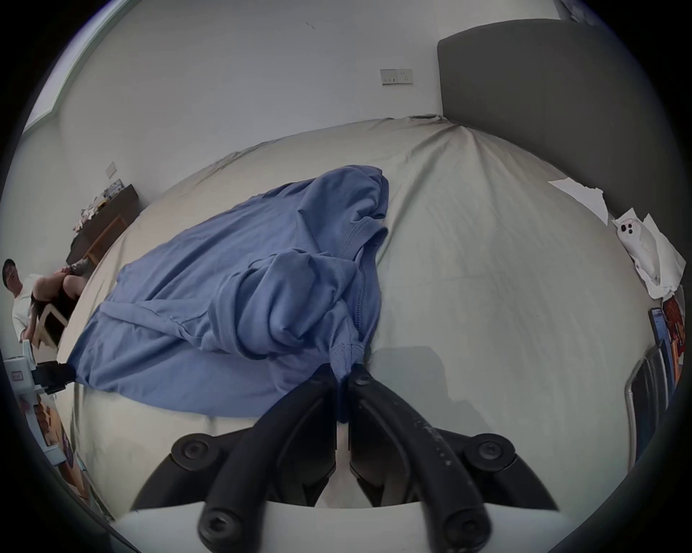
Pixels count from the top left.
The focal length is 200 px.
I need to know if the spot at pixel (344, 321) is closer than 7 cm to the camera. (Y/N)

N.

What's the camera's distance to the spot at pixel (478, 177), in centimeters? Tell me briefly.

About 28.1 cm from the camera.

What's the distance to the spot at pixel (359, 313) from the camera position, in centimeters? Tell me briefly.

Looks like 14.5 cm.

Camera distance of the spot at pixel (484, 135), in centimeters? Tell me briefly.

Close to 52.2 cm.

